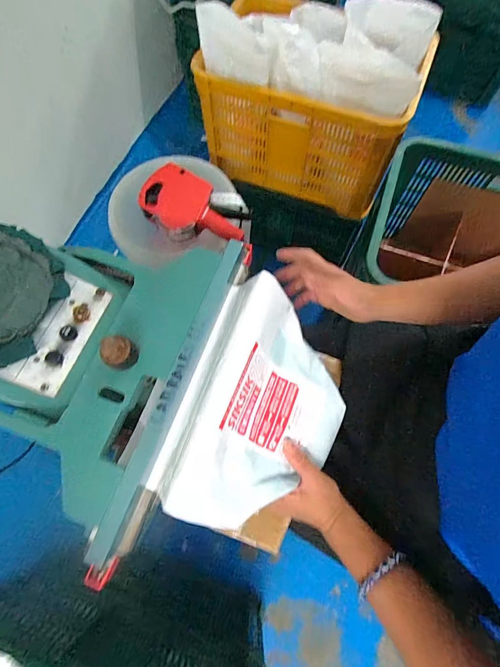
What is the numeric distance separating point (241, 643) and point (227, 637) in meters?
0.029

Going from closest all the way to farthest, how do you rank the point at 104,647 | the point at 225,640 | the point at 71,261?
the point at 71,261, the point at 104,647, the point at 225,640

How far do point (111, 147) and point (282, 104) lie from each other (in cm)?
98.6

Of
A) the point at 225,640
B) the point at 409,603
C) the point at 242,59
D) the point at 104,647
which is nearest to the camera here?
the point at 409,603

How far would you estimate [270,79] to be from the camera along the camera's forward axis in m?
0.758

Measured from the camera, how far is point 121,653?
0.485 m

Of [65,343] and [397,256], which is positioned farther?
[397,256]

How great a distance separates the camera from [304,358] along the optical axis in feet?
1.338

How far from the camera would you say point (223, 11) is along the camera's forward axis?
0.707 m

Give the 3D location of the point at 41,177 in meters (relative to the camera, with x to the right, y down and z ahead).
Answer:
(-0.930, -0.694, 1.487)

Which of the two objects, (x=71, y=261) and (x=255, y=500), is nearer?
(x=255, y=500)

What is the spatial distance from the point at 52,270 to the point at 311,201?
769mm

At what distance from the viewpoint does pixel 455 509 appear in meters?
0.267

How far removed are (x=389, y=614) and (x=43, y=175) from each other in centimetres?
183.9

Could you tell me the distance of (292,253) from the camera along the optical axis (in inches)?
18.37

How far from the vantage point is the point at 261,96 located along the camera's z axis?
75.3 centimetres

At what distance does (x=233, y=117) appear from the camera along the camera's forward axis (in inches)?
32.10

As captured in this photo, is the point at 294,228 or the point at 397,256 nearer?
the point at 397,256

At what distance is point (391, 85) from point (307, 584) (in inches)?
48.58

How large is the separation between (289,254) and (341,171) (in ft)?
1.679

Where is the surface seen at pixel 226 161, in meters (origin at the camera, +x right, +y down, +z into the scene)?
(-0.067, -0.486, 0.945)

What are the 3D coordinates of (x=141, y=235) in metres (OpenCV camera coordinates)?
(-0.206, -0.187, 0.636)

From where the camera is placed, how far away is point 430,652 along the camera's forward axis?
0.951 feet
